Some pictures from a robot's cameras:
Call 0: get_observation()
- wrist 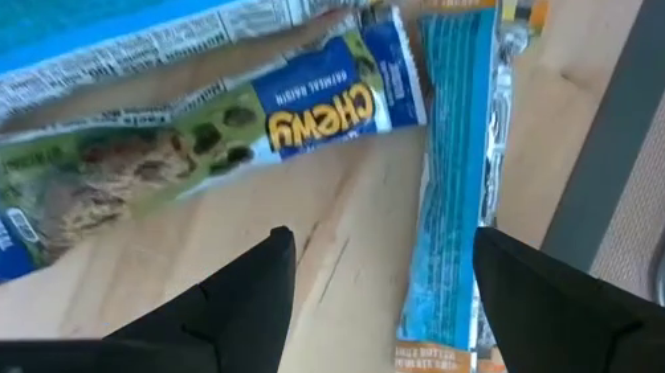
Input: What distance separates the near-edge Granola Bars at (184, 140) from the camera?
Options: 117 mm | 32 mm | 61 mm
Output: 117 mm
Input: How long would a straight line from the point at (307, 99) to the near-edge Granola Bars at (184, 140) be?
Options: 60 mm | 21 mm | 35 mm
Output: 35 mm
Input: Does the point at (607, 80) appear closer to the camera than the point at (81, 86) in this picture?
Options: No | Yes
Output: No
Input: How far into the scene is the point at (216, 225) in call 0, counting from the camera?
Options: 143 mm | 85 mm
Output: 143 mm
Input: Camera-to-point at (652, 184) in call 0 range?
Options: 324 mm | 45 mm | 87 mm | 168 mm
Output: 168 mm
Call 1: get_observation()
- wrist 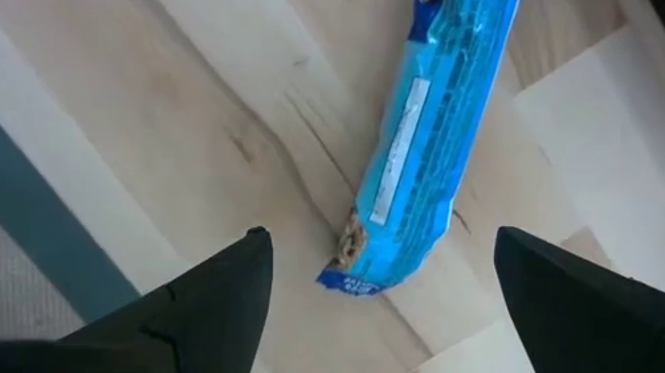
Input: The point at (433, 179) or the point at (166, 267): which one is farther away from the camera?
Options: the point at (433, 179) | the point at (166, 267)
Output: the point at (166, 267)
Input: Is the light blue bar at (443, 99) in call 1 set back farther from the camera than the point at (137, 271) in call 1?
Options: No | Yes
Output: No
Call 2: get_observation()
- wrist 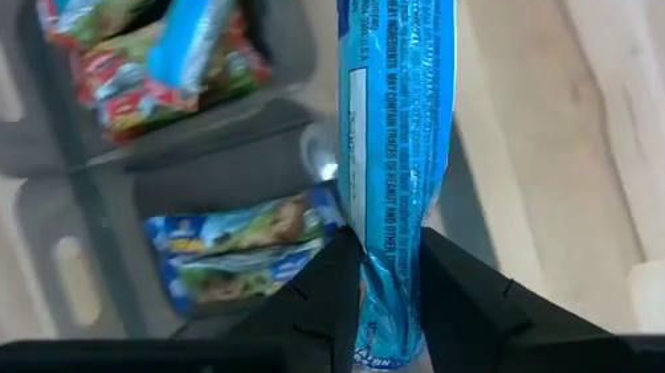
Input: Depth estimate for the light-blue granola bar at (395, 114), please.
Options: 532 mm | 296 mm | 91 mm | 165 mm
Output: 91 mm
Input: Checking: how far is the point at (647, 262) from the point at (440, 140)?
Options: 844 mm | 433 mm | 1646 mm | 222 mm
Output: 222 mm
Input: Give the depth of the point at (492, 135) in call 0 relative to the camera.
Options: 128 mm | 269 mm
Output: 128 mm
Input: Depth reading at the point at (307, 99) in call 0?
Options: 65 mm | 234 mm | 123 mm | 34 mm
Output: 123 mm
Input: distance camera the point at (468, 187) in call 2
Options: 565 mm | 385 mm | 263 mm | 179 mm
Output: 263 mm
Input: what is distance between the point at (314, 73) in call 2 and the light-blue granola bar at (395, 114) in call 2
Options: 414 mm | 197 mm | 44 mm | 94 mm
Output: 197 mm
